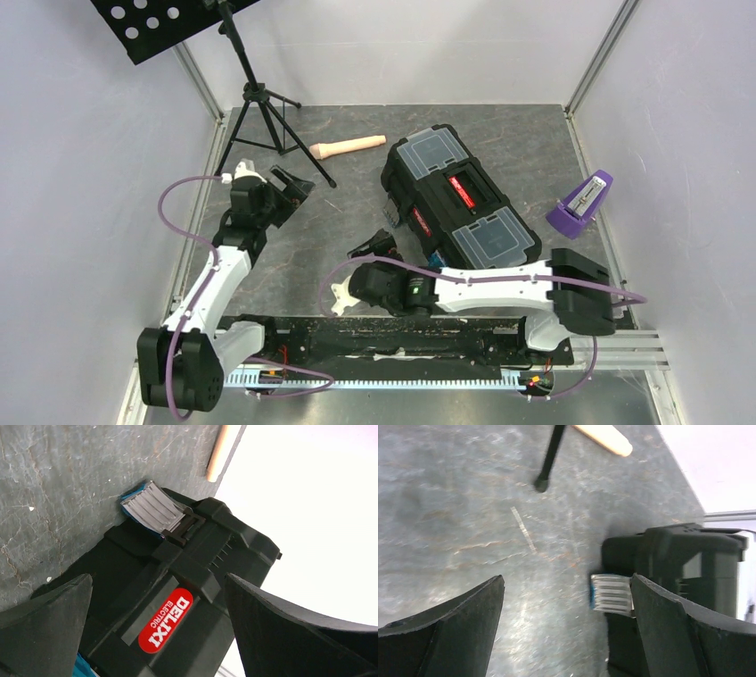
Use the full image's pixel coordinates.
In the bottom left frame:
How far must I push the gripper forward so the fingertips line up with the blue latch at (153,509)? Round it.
Along where the gripper points, the separation between its tips and the blue latch at (153,509) is 15 centimeters.
